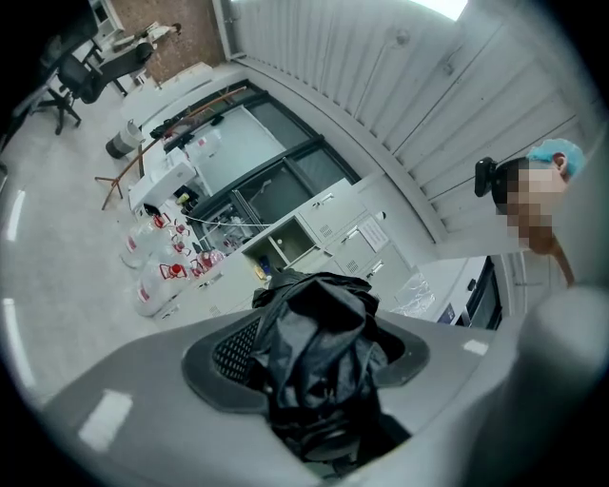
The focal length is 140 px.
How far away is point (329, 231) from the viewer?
35.75 inches

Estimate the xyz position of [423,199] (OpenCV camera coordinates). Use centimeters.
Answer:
(140.5, -50.0, 139.9)

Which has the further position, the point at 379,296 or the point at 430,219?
the point at 430,219

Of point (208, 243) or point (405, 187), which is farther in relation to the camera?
point (208, 243)

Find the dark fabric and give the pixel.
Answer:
(314, 351)

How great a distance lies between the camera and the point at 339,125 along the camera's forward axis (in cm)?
153.9

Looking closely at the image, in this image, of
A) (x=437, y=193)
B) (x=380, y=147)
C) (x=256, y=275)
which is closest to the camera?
(x=256, y=275)

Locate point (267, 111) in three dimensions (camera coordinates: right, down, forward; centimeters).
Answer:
(-67.6, -229.5, 199.1)

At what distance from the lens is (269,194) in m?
1.842

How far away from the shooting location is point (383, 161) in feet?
4.771

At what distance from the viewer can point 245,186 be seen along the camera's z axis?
166.7 centimetres

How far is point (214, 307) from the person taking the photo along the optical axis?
765 mm

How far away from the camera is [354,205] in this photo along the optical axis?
94.9cm

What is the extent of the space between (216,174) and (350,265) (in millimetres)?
1998

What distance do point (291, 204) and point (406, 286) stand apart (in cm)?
150.3

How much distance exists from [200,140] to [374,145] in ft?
6.472

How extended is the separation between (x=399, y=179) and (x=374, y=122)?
758 mm

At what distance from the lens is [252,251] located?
982 mm
